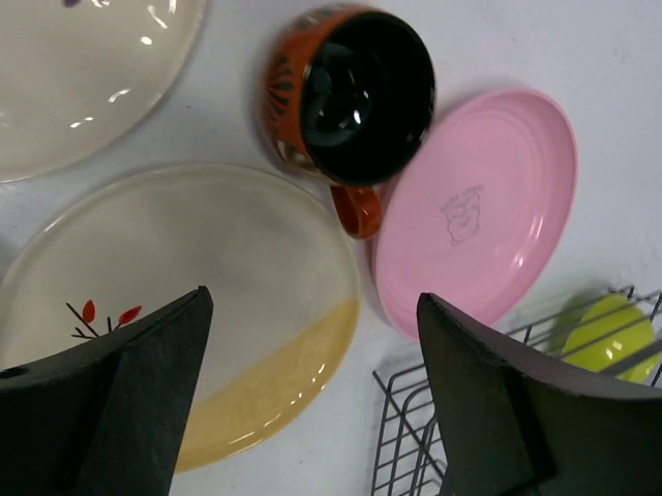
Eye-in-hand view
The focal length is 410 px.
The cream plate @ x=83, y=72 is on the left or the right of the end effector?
Left!
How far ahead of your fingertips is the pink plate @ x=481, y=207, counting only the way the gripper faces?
The pink plate @ x=481, y=207: 6.0 in.
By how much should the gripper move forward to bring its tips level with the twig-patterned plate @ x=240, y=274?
Approx. 2.4 in.
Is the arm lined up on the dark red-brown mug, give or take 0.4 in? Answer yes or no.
No
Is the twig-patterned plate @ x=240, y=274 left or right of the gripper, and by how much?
1.9 in left, approximately.
